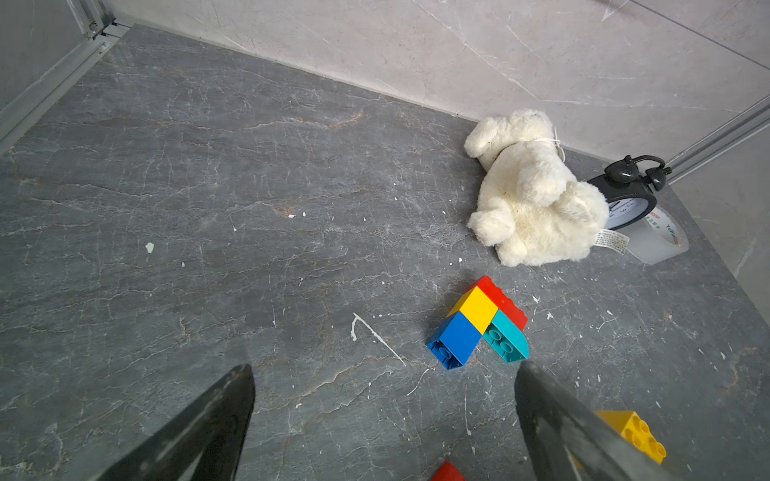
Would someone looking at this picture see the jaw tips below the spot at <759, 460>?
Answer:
no
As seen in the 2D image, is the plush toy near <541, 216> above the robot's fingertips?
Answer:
yes
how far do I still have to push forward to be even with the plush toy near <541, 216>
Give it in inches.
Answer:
9.6
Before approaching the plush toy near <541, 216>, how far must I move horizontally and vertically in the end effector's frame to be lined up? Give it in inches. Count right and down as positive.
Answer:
+7.7, +1.9
